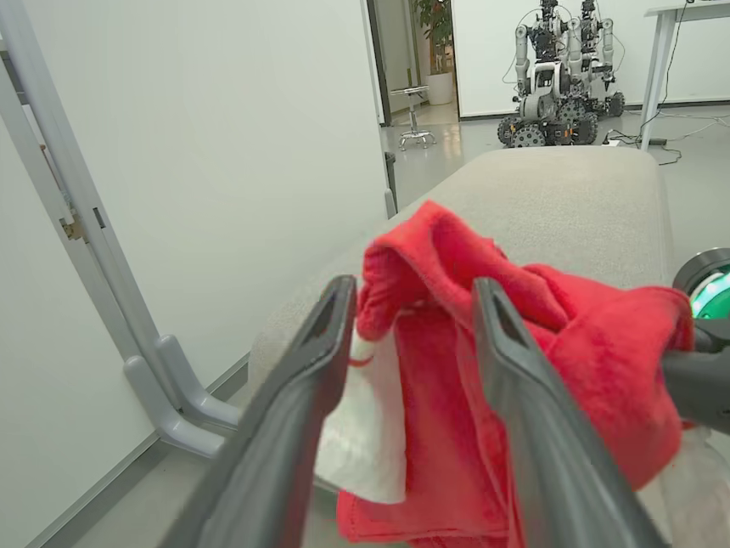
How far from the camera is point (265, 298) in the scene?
3.444 ft

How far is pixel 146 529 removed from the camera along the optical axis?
0.729 m

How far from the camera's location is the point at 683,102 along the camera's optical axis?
2.990 meters

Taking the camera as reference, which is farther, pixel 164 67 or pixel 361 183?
pixel 361 183

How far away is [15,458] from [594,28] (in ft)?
12.900

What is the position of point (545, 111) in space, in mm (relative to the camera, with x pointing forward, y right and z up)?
(2553, 1160, 1045)

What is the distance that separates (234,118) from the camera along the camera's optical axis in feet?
3.028

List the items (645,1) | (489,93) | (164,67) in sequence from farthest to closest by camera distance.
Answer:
1. (489,93)
2. (645,1)
3. (164,67)

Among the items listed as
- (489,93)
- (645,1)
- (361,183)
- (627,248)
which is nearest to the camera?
(627,248)

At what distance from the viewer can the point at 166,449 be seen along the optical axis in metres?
0.873

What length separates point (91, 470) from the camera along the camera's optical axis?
73.1 cm

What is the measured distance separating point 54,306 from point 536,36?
2933 mm

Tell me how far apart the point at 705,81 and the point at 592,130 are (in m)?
1.157

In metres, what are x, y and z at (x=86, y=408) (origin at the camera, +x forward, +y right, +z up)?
(0.720, -0.461, -0.222)

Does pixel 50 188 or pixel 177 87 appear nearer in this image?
pixel 50 188

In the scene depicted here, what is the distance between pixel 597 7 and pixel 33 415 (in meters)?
4.080

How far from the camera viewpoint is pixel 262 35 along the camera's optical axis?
969mm

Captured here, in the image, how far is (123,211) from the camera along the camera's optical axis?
2.447ft

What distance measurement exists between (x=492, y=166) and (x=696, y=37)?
3051mm

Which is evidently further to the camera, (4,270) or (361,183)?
(361,183)

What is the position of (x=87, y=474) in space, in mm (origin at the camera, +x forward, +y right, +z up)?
(727, -467, -338)

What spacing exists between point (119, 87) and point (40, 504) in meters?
0.680

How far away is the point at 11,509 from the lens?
2.077 feet
